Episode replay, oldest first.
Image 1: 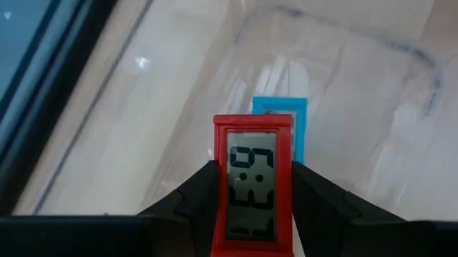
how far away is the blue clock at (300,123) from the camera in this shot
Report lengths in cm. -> From the viewpoint of this photo, the blue clock at (300,123) is 14.6 centimeters away.
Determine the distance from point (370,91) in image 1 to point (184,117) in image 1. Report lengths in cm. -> The distance separating point (370,91) in image 1 and point (184,117) in image 1 is roughly 13.5 centimeters.
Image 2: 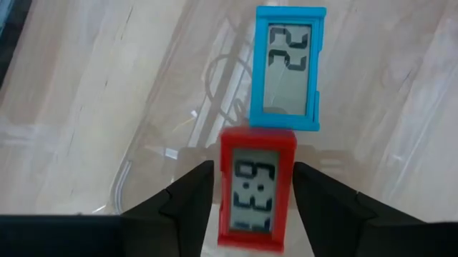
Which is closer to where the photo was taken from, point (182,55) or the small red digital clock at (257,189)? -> Between point (182,55) and the small red digital clock at (257,189), the one more in the foreground is the small red digital clock at (257,189).
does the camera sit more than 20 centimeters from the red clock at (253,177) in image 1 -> No.
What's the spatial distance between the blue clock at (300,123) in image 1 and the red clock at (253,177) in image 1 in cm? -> Taking depth into account, the blue clock at (300,123) in image 1 and the red clock at (253,177) in image 1 are 6.3 centimeters apart.
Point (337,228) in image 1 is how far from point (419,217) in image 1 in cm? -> From point (419,217) in image 1 to point (337,228) in image 1 it is 12.3 centimeters.
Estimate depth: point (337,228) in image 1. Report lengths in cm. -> Point (337,228) in image 1 has a depth from the camera of 6.2 centimeters.
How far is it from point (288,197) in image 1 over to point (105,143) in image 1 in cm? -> The Euclidean distance from point (288,197) in image 1 to point (105,143) in image 1 measures 15.5 centimeters.
